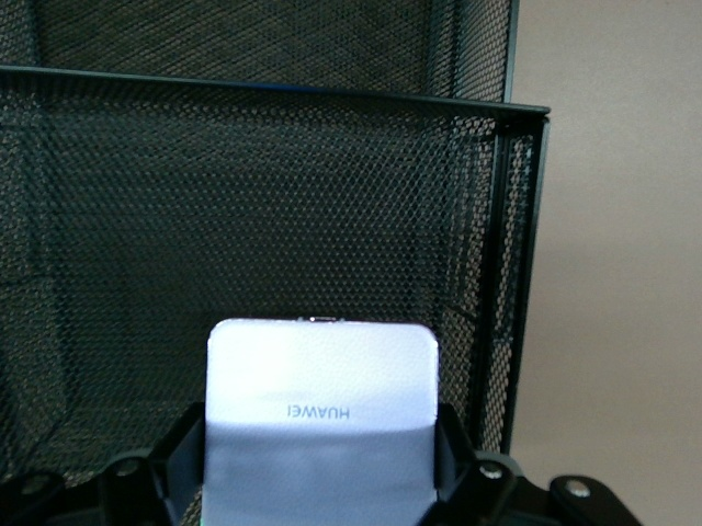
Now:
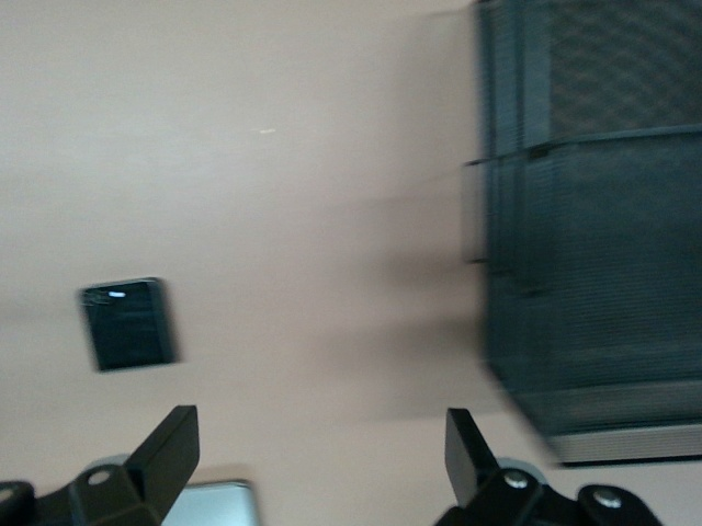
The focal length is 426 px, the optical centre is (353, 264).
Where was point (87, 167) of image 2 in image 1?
out of view
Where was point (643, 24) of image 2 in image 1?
out of view
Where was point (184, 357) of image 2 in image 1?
out of view
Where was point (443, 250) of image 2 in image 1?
out of view
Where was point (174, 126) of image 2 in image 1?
out of view
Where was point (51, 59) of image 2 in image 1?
out of view
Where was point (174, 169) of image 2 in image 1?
out of view
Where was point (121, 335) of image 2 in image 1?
out of view
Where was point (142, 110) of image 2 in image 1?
out of view
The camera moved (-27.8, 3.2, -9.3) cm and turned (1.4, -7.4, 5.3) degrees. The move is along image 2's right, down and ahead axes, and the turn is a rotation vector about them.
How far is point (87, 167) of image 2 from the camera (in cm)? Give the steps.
In image 1: out of view, so can't triangulate
Depth by eye: about 37.4 cm
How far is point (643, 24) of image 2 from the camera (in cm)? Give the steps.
In image 1: out of view, so can't triangulate
Depth by eye: about 36.0 cm
